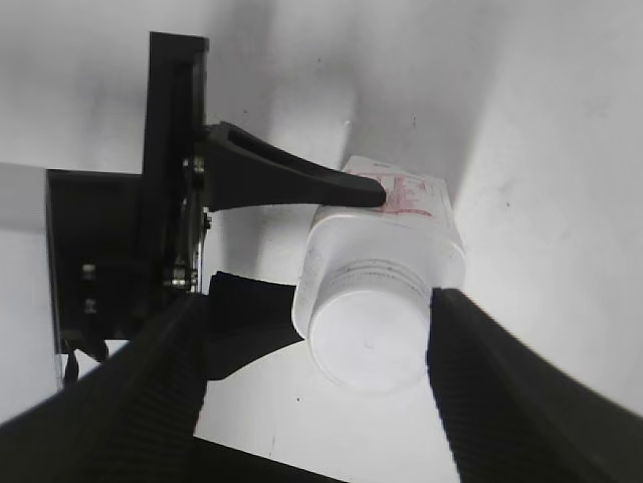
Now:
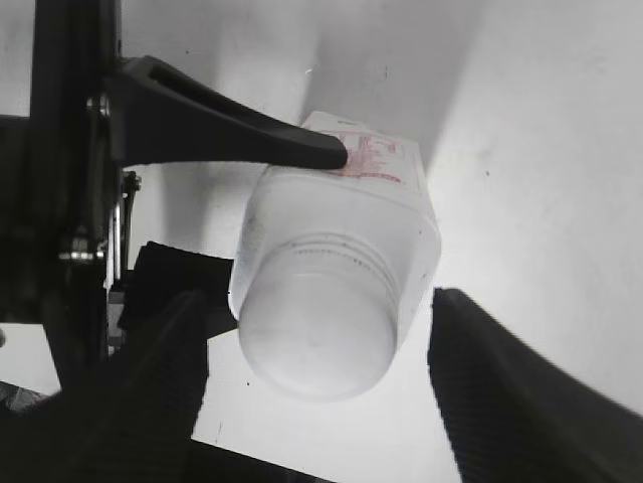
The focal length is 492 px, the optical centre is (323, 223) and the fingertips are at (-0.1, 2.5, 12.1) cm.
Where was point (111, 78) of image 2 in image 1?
[200, 143]
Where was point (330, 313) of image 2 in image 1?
[379, 323]
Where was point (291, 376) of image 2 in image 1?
[349, 375]
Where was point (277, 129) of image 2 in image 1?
[327, 175]
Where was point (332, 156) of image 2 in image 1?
[371, 195]
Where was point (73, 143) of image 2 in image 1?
[173, 194]
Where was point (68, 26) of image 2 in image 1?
[171, 106]
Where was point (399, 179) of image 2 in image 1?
[430, 214]
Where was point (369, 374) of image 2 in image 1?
[410, 372]
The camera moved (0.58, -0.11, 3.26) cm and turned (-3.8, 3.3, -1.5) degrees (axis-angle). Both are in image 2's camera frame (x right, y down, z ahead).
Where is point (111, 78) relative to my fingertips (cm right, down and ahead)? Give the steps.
Same point in image 1: (200, 143)
Lens distortion: small
Without the rotation = (200, 143) rotated by (3.8, -3.3, 1.5) degrees = (170, 104)
Shift in x = 170 - 111 = 59 px
Pixels from centre = 170 - 323 = -153 px
Depth = (focal length × move right - pixels from centre × move ahead) / shift = (492 × 0.58 - (-153) × 3.26) / 59 = (285.36 - (-498.78)) / 59 = 784.14 / 59 = 13.3 cm
Right of the camera = (x - centre x) × depth / focal length = (111 - 323) × 13.3 / 492 = -5.7 cm
Down from the camera = (y - centre y) × depth / focal length = (78 - 223) × 13.3 / 492 = -3.9 cm
Offset = (right, down, depth) - fingertips = (-5.7, -3.9, 13.3) - (-0.1, 2.5, 12.1) = (-5.6, -6.4, 1.2) cm
Between the fingers? no
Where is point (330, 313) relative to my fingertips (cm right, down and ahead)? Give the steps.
Same point in image 1: (379, 323)
Lens distortion: small
Without the rotation = (379, 323) rotated by (3.8, -3.3, 1.5) degrees = (348, 290)
Shift in y = 290 - 313 = -23 px
Pixels from centre = 290 - 223 = 67 px
Depth = (focal length × move down - pixels from centre × move ahead) / shift = (492 × (-0.11) - 67 × 3.26) / (-23) = (-54.12 - 218.42) / (-23) = -272.54 / (-23) = 11.8 cm
Right of the camera = (x - centre x) × depth / focal length = (330 - 323) × 11.8 / 492 = 0.2 cm
Down from the camera = (y - centre y) × depth / focal length = (313 - 223) × 11.8 / 492 = 2.2 cm
Offset = (right, down, depth) - fingertips = (0.2, 2.2, 11.8) - (-0.1, 2.5, 12.1) = (0.3, -0.3, -0.3) cm
Between the fingers? yes
